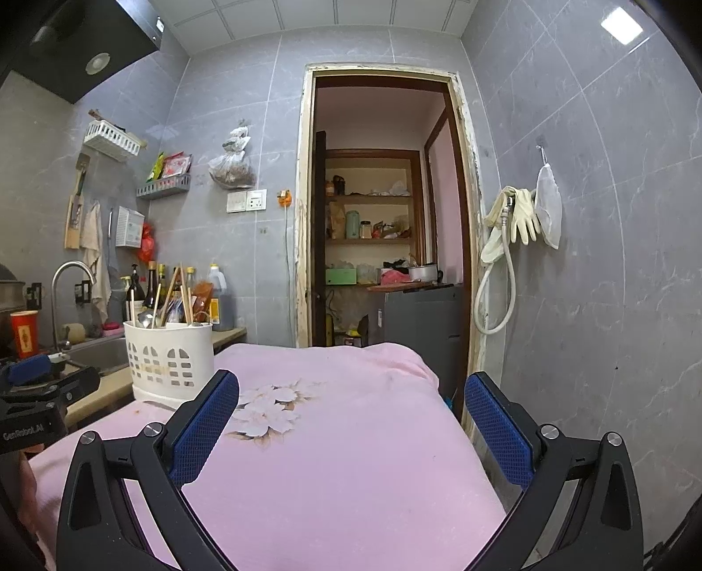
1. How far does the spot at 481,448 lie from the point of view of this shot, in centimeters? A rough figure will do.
100 centimeters or so.
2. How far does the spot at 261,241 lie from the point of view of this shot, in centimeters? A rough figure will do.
100 centimeters or so.
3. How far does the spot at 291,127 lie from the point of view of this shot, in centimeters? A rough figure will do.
100 centimeters or so.
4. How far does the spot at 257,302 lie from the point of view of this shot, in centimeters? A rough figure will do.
100 centimeters or so.
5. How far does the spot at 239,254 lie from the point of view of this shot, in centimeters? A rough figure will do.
100 centimeters or so.
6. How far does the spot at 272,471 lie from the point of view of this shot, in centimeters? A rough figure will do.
21 centimeters or so.
